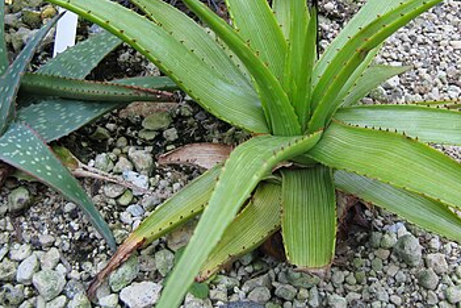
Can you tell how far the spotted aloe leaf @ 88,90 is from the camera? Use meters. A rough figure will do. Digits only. 1.29
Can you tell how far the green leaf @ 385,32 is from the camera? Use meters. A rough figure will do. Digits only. 1.06
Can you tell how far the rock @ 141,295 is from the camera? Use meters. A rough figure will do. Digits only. 1.17
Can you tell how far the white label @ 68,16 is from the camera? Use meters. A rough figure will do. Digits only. 1.46
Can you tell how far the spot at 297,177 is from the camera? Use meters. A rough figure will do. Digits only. 1.15
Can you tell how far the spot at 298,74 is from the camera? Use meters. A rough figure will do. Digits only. 1.14
